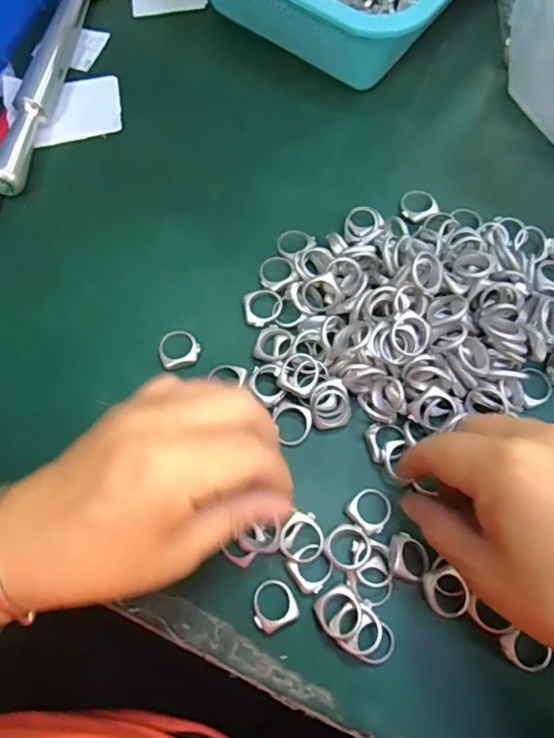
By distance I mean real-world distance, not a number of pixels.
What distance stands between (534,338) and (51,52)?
0.356 meters

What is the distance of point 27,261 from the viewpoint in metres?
0.321

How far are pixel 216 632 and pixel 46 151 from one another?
313 millimetres

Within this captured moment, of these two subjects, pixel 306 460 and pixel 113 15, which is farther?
pixel 113 15

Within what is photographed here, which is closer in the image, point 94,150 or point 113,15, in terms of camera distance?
point 94,150

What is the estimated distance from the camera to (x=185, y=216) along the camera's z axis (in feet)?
1.098

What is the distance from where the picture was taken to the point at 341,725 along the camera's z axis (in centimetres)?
24.0

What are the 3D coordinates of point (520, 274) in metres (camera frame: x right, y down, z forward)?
(0.136, -0.053, 0.292)

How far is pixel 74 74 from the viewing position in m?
0.367

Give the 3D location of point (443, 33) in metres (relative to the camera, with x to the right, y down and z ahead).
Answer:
(0.122, -0.246, 0.382)

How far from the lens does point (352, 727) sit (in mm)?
240

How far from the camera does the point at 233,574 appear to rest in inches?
10.29

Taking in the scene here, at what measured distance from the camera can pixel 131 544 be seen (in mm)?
192

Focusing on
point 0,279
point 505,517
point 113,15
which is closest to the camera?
point 505,517

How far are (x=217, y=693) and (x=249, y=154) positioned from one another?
363 mm

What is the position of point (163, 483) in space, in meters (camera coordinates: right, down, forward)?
(-0.040, 0.041, 0.186)

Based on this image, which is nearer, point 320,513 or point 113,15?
point 320,513

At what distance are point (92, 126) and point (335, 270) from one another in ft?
0.644

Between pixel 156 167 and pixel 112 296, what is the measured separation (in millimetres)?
98

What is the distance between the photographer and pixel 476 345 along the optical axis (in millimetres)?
278

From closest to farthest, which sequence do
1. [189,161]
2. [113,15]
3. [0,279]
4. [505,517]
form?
[505,517], [0,279], [189,161], [113,15]

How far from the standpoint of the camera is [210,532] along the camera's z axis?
0.213 meters

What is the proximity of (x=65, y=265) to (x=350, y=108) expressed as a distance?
8.57 inches
